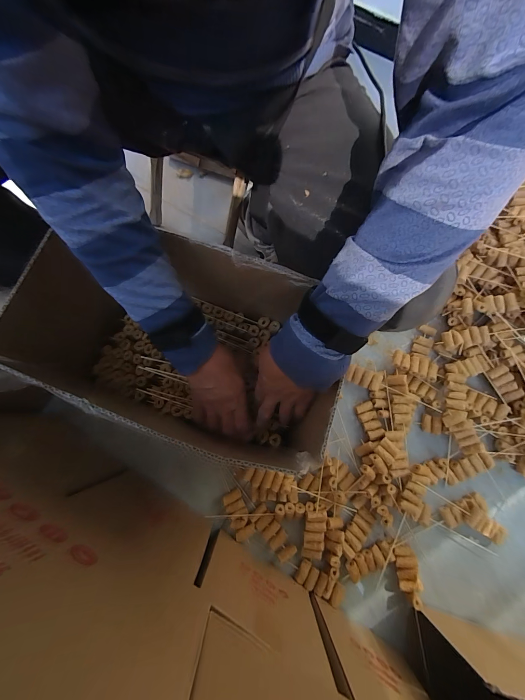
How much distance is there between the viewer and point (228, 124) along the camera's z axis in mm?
331

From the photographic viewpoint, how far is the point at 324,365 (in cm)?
30.0

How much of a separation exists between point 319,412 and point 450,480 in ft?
1.466

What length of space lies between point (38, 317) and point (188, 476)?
0.388m

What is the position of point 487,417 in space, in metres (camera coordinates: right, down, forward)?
(0.462, 0.138, 0.605)

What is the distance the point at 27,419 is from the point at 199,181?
2.224ft

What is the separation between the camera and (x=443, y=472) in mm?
593

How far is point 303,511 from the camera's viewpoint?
55.2cm

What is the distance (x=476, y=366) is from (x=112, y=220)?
712 mm

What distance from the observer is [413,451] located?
634 millimetres

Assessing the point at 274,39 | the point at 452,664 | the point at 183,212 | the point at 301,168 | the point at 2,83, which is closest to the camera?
the point at 2,83

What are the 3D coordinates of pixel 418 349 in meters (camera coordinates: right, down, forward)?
(0.355, -0.002, 0.666)

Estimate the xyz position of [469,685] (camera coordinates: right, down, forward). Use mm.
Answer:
(307, 497, 442)

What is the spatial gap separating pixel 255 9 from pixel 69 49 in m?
0.153

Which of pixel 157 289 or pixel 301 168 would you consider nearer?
pixel 157 289

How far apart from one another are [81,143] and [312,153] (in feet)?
0.773

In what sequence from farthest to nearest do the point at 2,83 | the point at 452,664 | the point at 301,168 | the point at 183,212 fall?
the point at 183,212 → the point at 452,664 → the point at 301,168 → the point at 2,83

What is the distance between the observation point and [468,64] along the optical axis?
0.524 feet

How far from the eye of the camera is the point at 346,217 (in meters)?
0.327

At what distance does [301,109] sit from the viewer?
1.079 ft

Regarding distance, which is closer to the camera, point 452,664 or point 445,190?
point 445,190

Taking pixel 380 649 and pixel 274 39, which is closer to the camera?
pixel 274 39

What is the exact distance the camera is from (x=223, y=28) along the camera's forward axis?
9.93 inches
